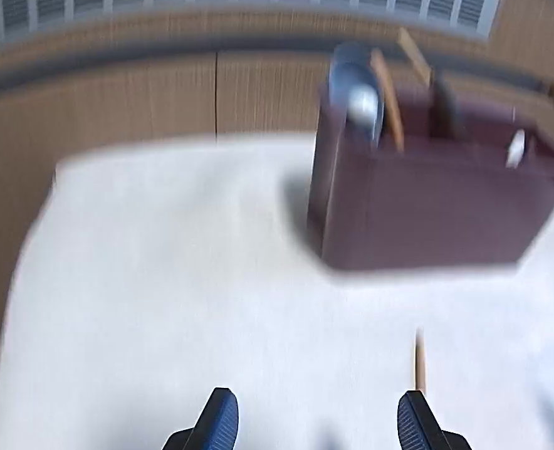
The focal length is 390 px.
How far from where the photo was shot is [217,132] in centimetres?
39.4

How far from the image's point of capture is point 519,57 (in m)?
0.37

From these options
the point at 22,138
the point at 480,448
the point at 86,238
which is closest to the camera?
the point at 480,448

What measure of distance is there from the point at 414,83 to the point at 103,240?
346mm

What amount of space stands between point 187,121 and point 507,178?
0.979ft

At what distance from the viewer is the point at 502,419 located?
17.5 cm

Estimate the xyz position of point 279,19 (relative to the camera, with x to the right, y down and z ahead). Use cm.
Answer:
(-0.2, -19.6, 32.8)

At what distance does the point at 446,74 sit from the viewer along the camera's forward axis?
1.280 feet

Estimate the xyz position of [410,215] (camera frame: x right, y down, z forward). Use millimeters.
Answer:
(79, -7, 222)

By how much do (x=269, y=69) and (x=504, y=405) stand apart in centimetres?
34.7

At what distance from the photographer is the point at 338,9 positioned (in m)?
0.33

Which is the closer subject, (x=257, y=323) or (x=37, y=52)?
(x=257, y=323)

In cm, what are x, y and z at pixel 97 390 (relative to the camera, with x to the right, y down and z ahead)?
(-10.2, 8.6, 18.3)

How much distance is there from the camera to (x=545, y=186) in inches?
8.46

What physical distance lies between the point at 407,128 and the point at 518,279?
0.15 meters

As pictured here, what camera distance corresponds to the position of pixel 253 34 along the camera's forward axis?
336 mm

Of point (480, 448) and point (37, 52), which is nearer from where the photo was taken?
point (480, 448)

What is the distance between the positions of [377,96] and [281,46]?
0.16 m

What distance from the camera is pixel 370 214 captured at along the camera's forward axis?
8.57 inches

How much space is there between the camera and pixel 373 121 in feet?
0.77

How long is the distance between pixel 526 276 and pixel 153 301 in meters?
0.29

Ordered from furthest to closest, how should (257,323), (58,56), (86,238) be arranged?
(58,56), (86,238), (257,323)
